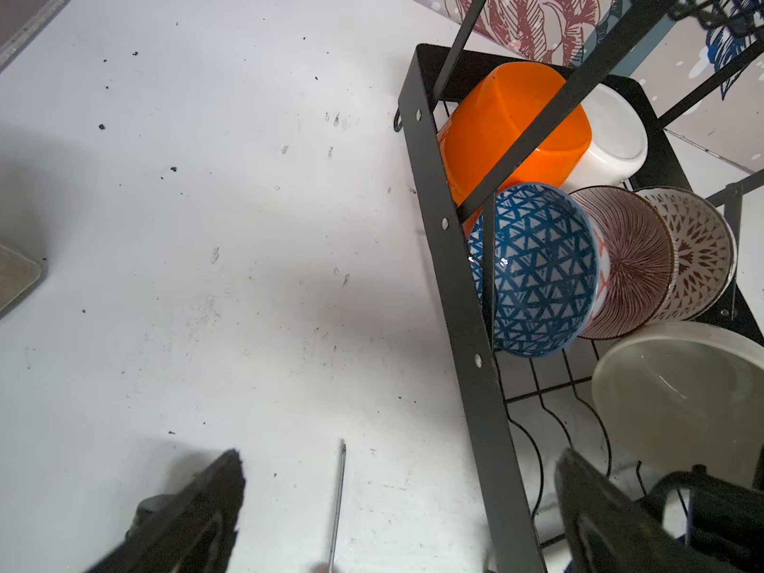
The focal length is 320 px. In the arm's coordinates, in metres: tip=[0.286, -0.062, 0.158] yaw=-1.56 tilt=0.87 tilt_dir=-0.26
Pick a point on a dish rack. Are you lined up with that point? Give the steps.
Dish rack: pixel (462, 297)
Where the gripper would land if lowered straight down: (329, 434)
Error right in the picture ~ 0.078 m
Error up in the picture ~ 0.082 m
Picture right, in the arm's axes = (cos(yaw), sin(yaw)) = (cos(-1.56), sin(-1.56)) = (0.011, -1.000)
Picture up, in the arm's axes = (-sin(yaw), cos(yaw)) = (1.000, 0.011)
Move = error right * picture right + error up * picture up = 0.078 * (0.011, -1.000) + 0.082 * (1.000, 0.011) = (0.083, -0.077) m
Target = tip + move = (0.286, -0.062) + (0.083, -0.077) = (0.369, -0.139) m
Distance to move = sqrt(0.083**2 + (-0.077)**2) = 0.113 m
Lined up (within 0.02 m)? 0.113 >= 0.02, so no
